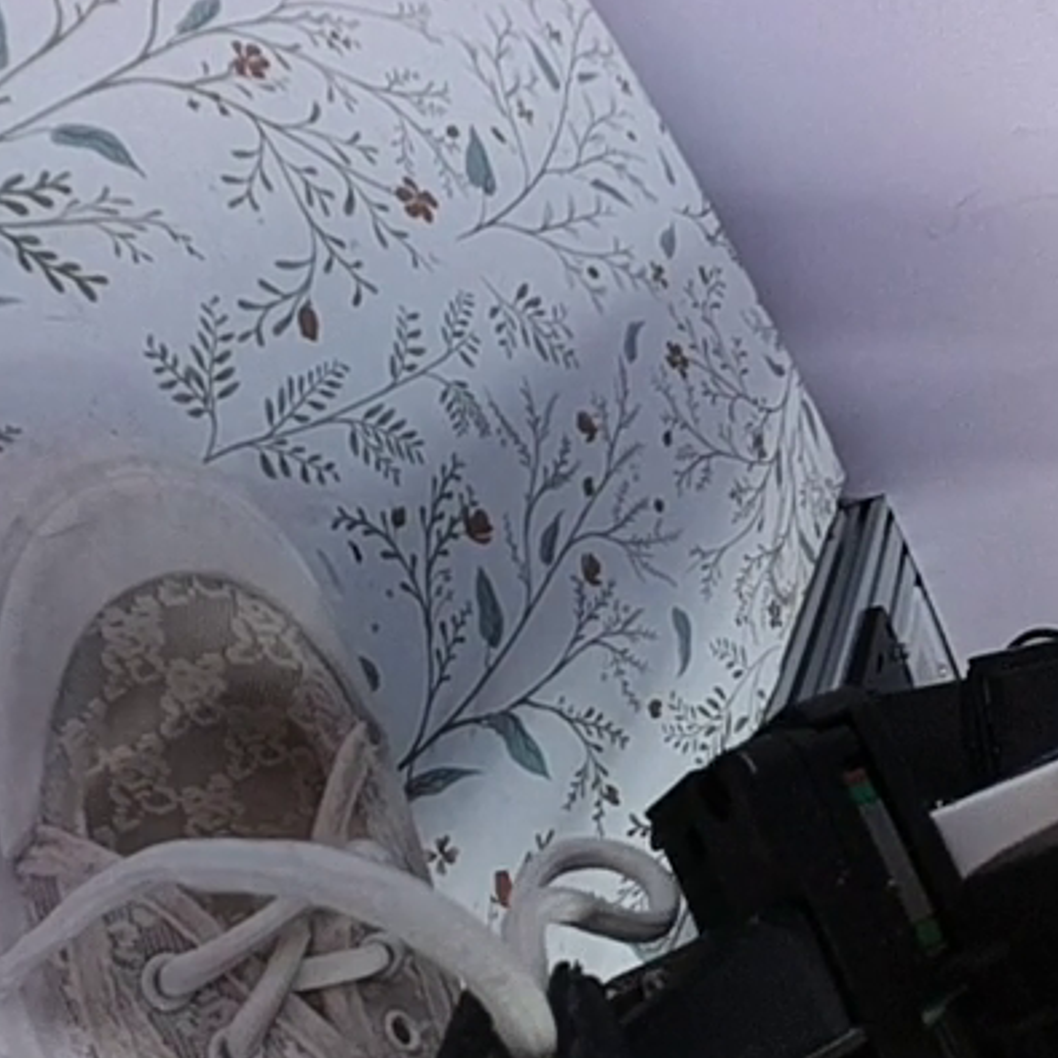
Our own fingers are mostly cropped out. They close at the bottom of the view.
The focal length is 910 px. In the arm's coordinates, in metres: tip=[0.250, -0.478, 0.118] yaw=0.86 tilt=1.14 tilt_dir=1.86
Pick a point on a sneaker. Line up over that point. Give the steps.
Sneaker: pixel (178, 903)
Going straight down, the gripper lands at: (533, 1011)
Gap right in the picture ≈ -0.013 m
Gap up in the picture ≈ 0.011 m
Picture right, in the arm's axes = (cos(yaw), sin(yaw)) = (cos(0.86), sin(0.86)) = (0.652, 0.758)
Picture up, in the arm's axes = (-sin(yaw), cos(yaw)) = (-0.758, 0.652)
Move = gap right × picture right + gap up × picture up = -0.013 × (0.652, 0.758) + 0.011 × (-0.758, 0.652) = (-0.017, -0.003) m
Goal = tip + move = (0.250, -0.478) + (-0.017, -0.003) = (0.233, -0.481) m
Distance to move = √((-0.017)² + (-0.003)²) = 0.017 m
Lined up already (within 0.02 m)? 0.017 < 0.02, so yes
